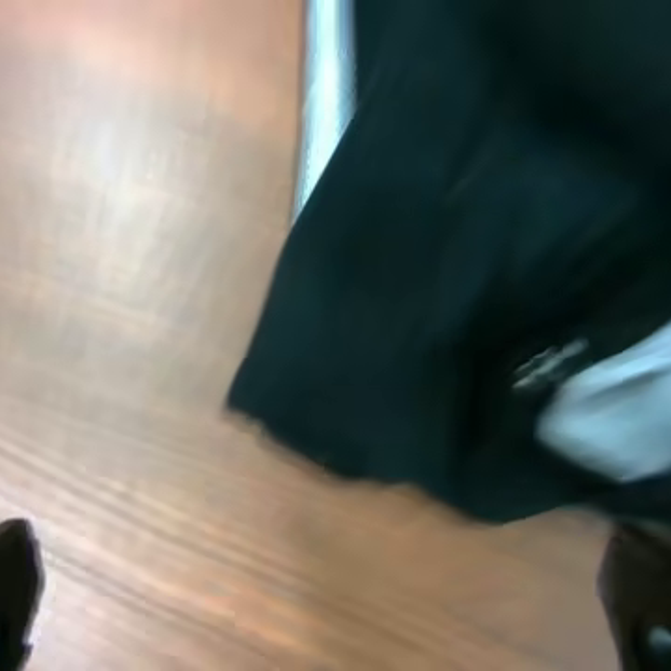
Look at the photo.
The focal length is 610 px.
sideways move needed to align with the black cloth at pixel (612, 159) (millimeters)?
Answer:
90 mm right
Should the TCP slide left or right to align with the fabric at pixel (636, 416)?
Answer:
right
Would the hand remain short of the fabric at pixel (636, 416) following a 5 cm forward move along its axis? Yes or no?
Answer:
yes
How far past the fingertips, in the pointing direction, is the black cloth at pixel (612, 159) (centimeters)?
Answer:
12.2 cm
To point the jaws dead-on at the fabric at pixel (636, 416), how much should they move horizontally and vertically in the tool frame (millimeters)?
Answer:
92 mm right / 26 mm down
